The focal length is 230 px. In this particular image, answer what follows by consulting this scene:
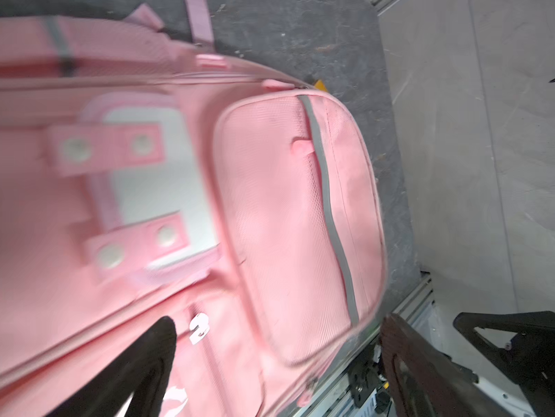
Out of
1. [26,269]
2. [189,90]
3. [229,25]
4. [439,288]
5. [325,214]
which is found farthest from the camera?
[439,288]

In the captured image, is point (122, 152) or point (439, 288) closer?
point (122, 152)

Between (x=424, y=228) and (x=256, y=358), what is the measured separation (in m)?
0.652

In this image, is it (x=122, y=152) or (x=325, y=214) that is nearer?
(x=122, y=152)

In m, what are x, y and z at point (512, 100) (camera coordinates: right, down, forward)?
(0.507, -0.218, 0.487)

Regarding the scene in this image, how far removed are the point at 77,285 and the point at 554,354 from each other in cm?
35.3

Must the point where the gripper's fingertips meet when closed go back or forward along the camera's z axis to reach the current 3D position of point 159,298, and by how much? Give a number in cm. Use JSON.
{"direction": "forward", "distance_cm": 6.9}

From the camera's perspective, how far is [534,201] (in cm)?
49.4

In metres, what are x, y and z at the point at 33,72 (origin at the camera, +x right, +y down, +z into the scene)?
(-0.160, -0.083, 0.149)

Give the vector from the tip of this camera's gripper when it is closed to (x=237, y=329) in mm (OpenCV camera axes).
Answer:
(-32, 44, 95)

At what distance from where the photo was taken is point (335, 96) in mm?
467

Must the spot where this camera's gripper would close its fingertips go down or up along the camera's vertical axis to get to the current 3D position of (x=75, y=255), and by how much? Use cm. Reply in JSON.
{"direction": "up", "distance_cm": 2.1}

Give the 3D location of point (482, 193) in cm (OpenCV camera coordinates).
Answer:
(49.7, -3.5, 55.7)

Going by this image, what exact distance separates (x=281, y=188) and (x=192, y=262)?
0.095m

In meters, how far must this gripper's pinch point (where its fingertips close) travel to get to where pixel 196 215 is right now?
0.110

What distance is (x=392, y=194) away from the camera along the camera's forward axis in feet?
1.913

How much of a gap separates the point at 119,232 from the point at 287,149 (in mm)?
145

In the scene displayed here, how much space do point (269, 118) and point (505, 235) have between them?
2.123ft

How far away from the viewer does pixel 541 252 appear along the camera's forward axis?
0.501m

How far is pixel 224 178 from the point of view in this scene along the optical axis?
0.189 metres

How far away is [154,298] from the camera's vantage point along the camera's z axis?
163mm

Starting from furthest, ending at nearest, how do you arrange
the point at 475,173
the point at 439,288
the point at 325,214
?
the point at 439,288
the point at 475,173
the point at 325,214

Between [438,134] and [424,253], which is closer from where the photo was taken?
[438,134]

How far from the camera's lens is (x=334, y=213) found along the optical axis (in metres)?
0.234

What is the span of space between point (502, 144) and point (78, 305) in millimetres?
751

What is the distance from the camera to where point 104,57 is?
0.170m

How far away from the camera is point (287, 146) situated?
0.217 meters
